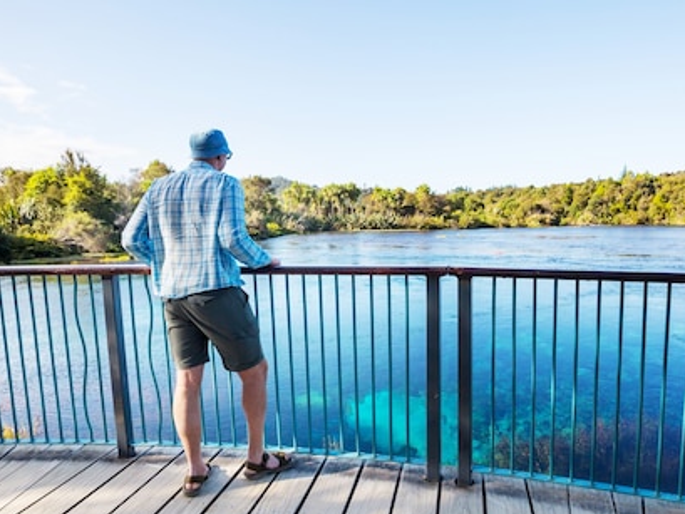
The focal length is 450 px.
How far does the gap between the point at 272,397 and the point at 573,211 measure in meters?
64.8

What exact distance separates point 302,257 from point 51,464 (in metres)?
27.7

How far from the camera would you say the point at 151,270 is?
2.12 m

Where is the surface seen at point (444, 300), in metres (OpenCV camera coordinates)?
(4.35, 1.84, 18.58)

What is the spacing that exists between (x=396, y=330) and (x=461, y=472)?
1189cm

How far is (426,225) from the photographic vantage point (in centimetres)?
6031

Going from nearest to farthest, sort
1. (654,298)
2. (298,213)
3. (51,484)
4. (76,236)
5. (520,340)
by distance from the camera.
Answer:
(51,484) → (520,340) → (654,298) → (76,236) → (298,213)

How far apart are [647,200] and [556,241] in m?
28.5

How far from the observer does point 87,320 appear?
60.7ft

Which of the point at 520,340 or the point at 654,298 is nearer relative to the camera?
the point at 520,340

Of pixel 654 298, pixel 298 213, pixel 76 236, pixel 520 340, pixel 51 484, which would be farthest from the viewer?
pixel 298 213

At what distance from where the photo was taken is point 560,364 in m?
10.7

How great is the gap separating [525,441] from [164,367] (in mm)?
8809

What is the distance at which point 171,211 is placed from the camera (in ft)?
6.26

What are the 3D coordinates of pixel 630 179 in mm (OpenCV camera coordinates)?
(41594, -11107, 60568)

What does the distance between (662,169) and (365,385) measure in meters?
80.0

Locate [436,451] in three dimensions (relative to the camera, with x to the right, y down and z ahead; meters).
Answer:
(0.44, 0.89, 2.02)

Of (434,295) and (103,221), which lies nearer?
(434,295)

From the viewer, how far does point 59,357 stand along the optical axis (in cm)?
1366

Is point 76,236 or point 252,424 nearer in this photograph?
point 252,424

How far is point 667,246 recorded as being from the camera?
29934 mm

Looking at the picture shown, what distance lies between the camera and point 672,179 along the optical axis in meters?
57.8

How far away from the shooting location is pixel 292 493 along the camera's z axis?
2.03 meters
